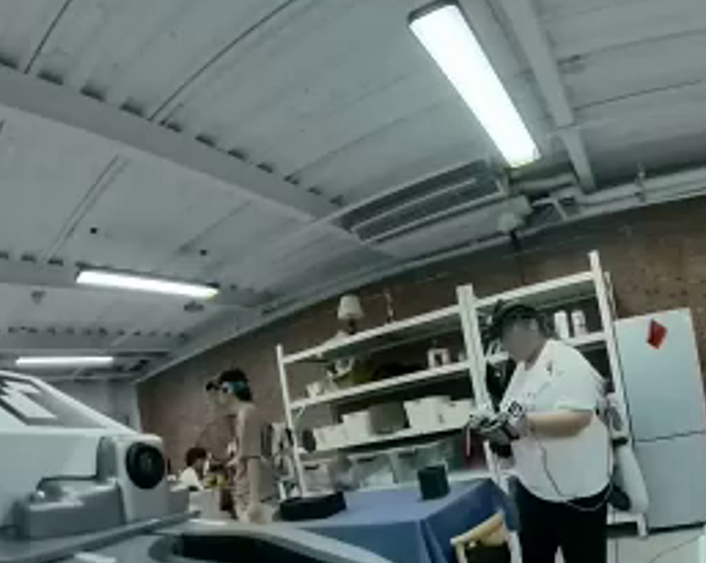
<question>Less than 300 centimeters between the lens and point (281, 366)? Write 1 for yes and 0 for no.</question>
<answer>0</answer>
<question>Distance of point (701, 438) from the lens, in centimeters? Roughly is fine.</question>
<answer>175 centimeters</answer>
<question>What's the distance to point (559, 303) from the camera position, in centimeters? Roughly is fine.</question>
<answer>301 centimeters</answer>
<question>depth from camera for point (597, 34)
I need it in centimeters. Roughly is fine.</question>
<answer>189 centimeters</answer>
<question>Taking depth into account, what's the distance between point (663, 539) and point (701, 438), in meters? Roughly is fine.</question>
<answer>0.73 meters</answer>
